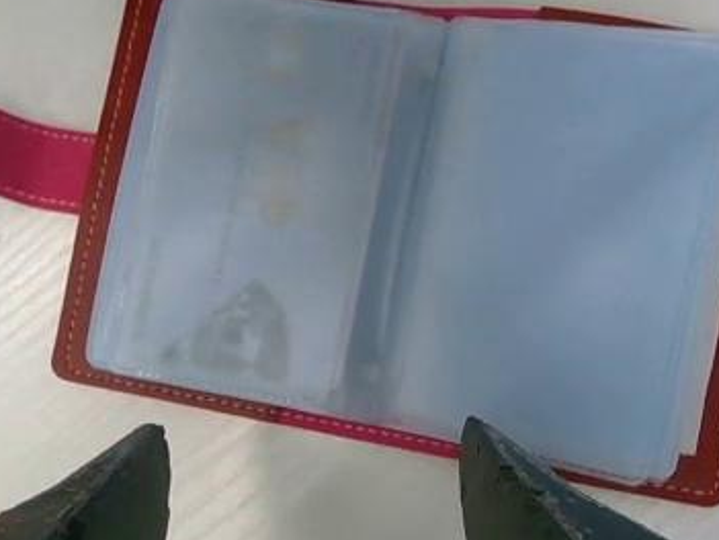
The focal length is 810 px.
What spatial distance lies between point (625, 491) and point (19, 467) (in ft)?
0.475

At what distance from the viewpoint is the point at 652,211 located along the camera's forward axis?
0.558 ft

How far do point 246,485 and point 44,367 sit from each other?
6.0 centimetres

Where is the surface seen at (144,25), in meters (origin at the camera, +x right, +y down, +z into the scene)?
(-0.055, -0.062, 0.208)

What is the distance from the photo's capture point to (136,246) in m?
0.191

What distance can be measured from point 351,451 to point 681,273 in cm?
8.1

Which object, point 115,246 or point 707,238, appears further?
point 115,246

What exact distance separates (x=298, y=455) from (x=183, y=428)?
0.029 m

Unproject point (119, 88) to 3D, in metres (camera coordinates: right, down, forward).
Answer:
(-0.061, -0.046, 0.204)

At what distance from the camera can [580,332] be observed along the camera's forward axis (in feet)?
0.561

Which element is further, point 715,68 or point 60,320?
point 60,320

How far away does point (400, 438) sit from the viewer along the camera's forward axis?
0.181 metres

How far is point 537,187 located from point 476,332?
0.035 metres

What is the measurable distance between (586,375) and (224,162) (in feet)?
0.313

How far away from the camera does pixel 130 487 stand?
111 mm

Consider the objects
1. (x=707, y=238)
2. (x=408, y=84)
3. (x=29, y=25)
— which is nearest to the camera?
(x=707, y=238)

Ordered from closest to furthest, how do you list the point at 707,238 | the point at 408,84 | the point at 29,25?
the point at 707,238
the point at 408,84
the point at 29,25

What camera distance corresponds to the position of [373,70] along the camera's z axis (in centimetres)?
19.1

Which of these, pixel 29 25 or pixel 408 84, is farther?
pixel 29 25

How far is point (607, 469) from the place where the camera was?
16.6cm

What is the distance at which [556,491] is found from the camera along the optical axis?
0.108m

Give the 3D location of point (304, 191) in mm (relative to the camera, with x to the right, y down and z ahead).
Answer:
(-13, -18, 187)

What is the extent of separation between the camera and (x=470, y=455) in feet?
0.457
